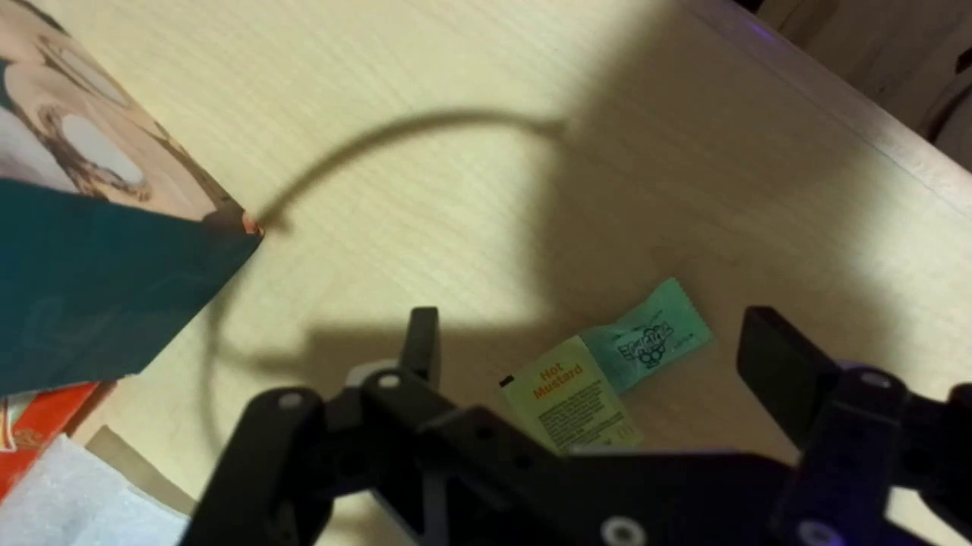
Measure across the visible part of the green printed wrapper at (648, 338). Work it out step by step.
Real size ≈ 3.1 cm
Endpoints: (631, 311), (664, 364)
Size in the image = √((664 − 631)² + (364 − 311)²) = 62 px
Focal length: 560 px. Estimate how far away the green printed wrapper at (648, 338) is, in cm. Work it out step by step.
Depth = focal length × real size ÷ size in the image = 560 × 3.1 ÷ 62 = 28.0 cm
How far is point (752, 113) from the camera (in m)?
0.29
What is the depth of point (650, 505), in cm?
8.0
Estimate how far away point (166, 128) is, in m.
0.33
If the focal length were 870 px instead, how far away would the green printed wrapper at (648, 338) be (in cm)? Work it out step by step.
Depth = focal length × real size ÷ size in the image = 870 × 3.1 ÷ 62 = 43.5 cm
